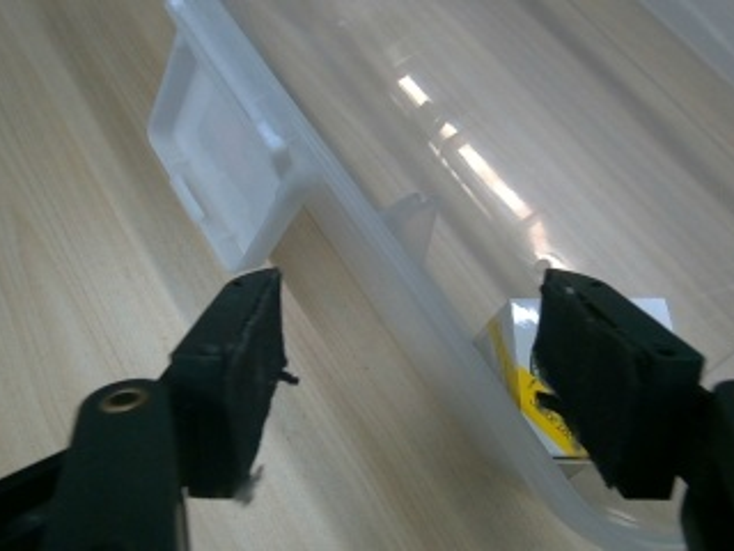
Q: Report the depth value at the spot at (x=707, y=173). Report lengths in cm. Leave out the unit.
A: 22.8
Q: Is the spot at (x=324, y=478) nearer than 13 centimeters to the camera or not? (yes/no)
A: no
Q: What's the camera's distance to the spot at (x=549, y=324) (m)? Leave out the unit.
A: 0.096
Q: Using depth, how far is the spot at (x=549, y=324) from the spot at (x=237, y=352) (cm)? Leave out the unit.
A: 5.9
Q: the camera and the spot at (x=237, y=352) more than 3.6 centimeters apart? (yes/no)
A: yes
